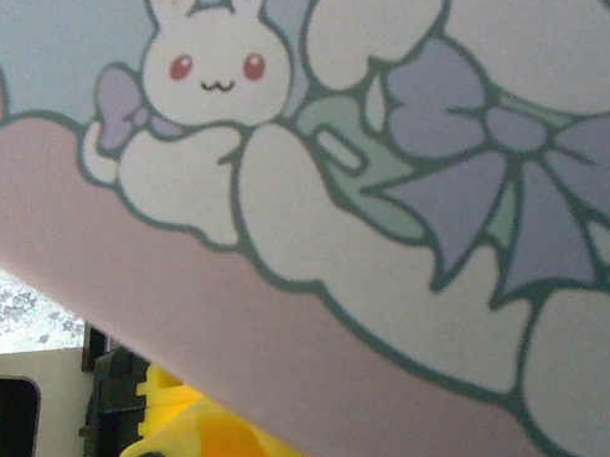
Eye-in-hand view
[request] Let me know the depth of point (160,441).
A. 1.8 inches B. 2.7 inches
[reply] B
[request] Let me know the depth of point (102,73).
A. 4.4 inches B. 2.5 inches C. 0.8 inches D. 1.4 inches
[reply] B
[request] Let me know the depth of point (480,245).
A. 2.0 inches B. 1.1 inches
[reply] A
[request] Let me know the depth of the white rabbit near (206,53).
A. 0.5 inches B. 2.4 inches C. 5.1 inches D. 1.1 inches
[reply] B
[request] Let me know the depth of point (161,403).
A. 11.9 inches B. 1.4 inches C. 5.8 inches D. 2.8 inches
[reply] C
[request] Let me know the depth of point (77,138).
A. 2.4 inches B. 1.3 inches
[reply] A
